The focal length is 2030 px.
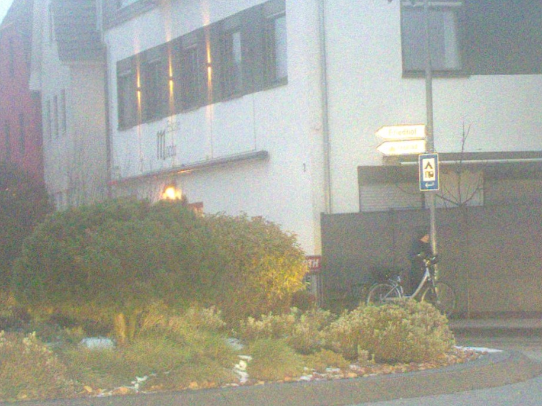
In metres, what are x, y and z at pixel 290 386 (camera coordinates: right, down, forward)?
(0.15, 1.38, 15.35)

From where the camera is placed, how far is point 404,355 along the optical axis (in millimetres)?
17638

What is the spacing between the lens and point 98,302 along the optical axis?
15.4 m

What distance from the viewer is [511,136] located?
39417 millimetres

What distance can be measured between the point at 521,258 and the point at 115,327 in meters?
17.2

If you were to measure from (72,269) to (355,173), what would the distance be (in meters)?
23.1

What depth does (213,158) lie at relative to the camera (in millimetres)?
45154

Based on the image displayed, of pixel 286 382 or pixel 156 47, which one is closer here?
pixel 286 382

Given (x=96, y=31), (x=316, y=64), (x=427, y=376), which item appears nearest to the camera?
(x=427, y=376)

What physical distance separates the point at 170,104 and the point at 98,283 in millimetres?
33315

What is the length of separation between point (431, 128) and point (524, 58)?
15.2ft

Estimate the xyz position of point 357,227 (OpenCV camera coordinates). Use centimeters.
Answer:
(162, 46, 3797)

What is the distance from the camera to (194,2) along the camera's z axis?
1815 inches

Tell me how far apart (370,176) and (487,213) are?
368cm

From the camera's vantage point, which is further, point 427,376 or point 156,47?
point 156,47

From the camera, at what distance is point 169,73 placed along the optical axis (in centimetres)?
4889

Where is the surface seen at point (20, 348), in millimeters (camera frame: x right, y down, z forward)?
(-1740, 1010, 14072)

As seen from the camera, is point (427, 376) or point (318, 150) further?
point (318, 150)

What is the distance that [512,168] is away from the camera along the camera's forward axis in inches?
1552

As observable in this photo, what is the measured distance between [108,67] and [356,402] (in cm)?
4308

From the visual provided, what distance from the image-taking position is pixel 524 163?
127 ft

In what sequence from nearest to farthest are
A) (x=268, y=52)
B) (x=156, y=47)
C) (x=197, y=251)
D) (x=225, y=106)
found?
(x=197, y=251), (x=268, y=52), (x=225, y=106), (x=156, y=47)

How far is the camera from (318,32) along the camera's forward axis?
1516 inches
